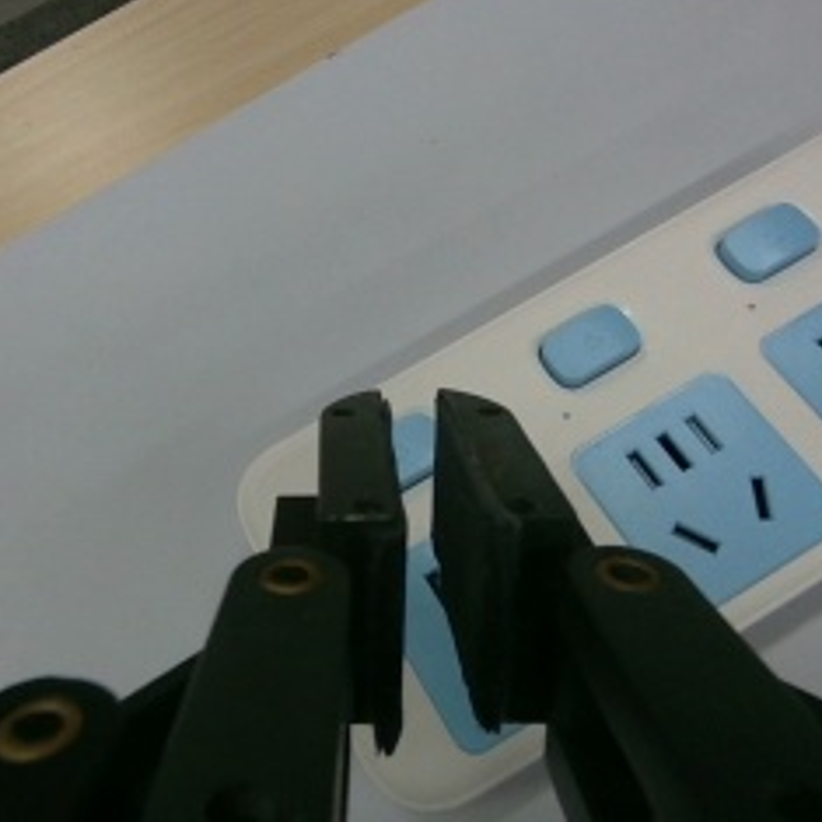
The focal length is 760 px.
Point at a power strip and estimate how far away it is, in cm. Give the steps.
Pixel: (799, 362)
Edge pixels: (584, 269), (790, 598)
Size in pixels = √((790 − 584)² + (598 − 269)²) = 388 px
Real size ≈ 7.0 cm
Distance = focal length × real size ÷ size in pixels = 760 × 7.0 ÷ 388 = 13.7 cm
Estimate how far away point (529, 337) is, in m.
0.148
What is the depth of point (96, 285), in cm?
20.7
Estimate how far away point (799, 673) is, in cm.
14.6
